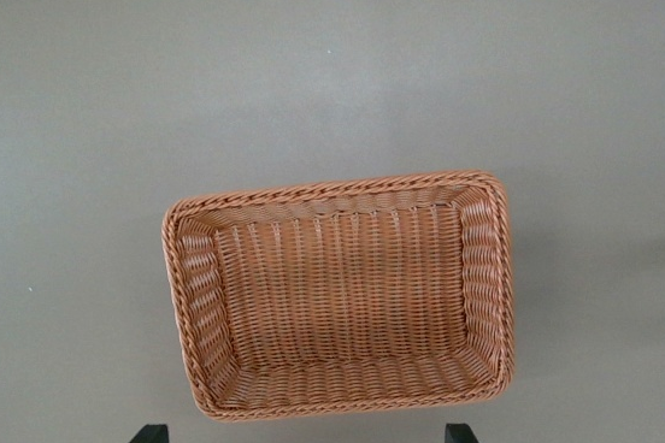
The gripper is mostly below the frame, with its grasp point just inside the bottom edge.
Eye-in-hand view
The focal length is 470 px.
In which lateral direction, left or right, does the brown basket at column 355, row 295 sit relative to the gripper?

Right, I think.

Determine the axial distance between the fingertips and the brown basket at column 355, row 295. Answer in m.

Roughly 0.367 m.

